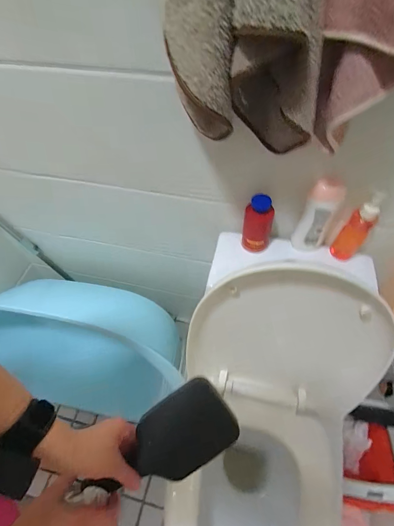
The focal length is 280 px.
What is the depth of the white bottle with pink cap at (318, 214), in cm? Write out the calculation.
Edges: (335, 180), (300, 250)
True span ≈ 15.2 cm
Apparent span = √((335 - 300)² + (250 - 180)²) = 78 px
Depth = focal length × true span / apparent span = 280 × 15.2 / 78 = 54.6 cm
